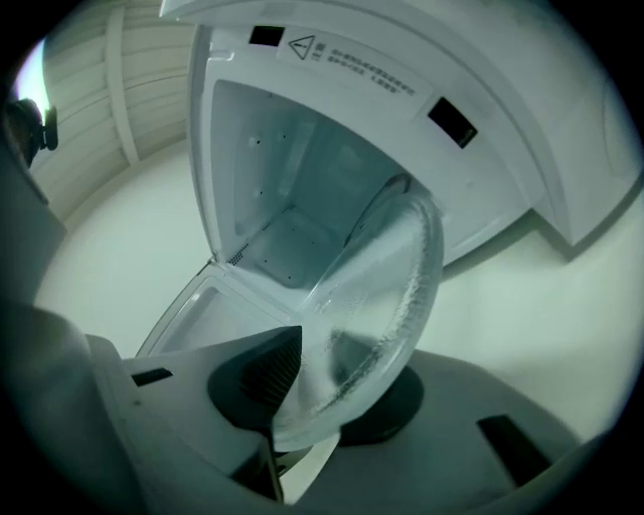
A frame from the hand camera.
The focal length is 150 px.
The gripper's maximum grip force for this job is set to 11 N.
Q1. I need to know which of the empty cavity floor @ x=287, y=250 and point x=280, y=293 is farther from the camera.
A1. empty cavity floor @ x=287, y=250

Q2. From where this photo was taken, how far away is point x=266, y=254 (centimetres)?
A2. 33

Q3. What is the depth value of point x=442, y=208 (centimetres)?
A3. 7

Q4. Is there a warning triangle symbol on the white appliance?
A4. Yes, a warning triangle is printed on its label.

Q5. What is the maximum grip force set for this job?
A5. 11 N

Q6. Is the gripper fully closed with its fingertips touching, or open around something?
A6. Open around something

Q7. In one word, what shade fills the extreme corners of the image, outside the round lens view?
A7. Black

